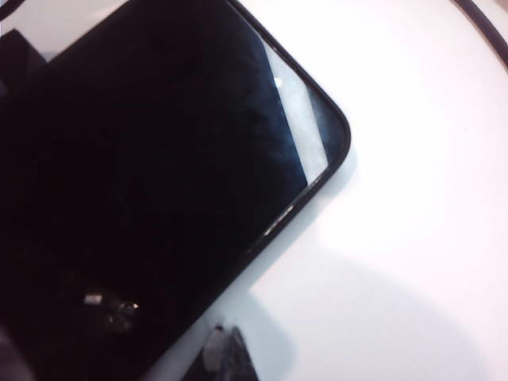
tip-to-phone near [142, 174] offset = 31 mm to the left; 23 mm up; 43 mm forward
side offset from the fingertips to the charger plug near [215, 349] = 1 mm to the left
